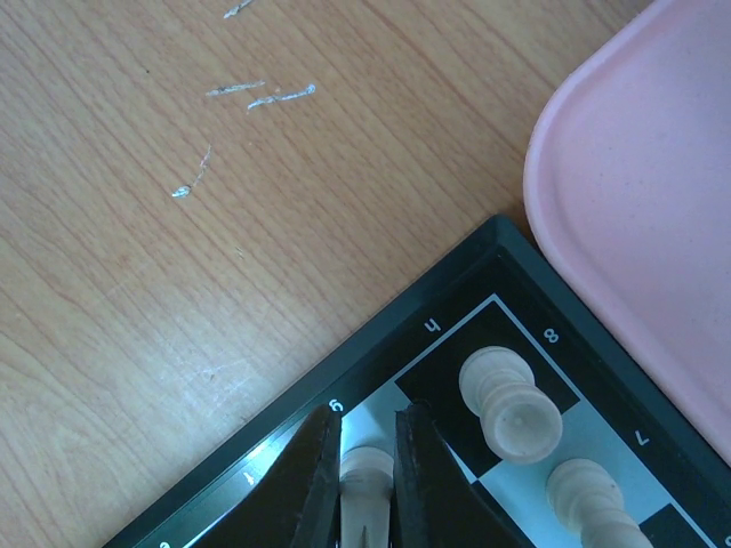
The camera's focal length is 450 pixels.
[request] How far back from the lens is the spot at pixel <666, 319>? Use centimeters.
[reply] 11.6 cm
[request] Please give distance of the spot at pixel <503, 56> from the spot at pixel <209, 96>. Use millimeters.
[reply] 84 mm
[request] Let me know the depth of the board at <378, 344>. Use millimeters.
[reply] 112 mm
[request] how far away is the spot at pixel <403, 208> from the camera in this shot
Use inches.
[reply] 5.0 in
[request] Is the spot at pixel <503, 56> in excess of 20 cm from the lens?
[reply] nope
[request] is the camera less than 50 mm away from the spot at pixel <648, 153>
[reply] nope
